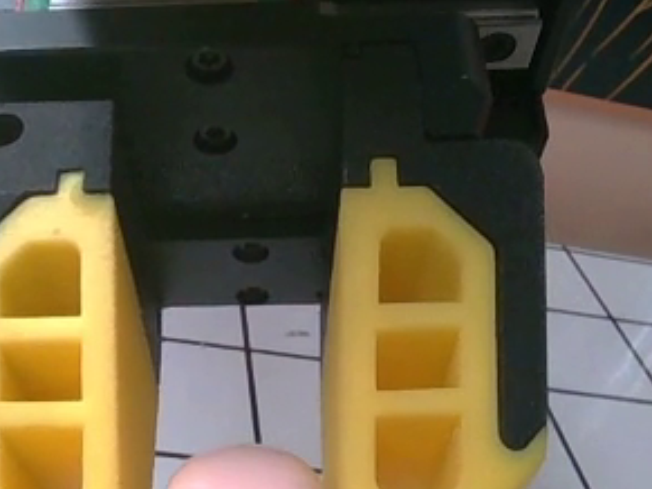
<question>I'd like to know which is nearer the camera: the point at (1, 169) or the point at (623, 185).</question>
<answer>the point at (1, 169)</answer>
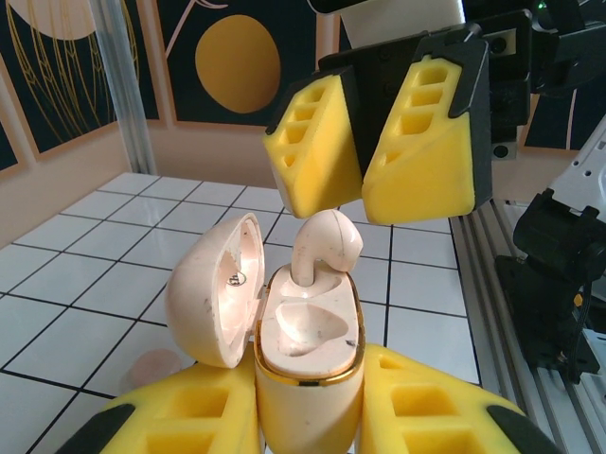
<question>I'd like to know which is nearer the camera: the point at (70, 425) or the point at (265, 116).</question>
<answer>the point at (70, 425)</answer>
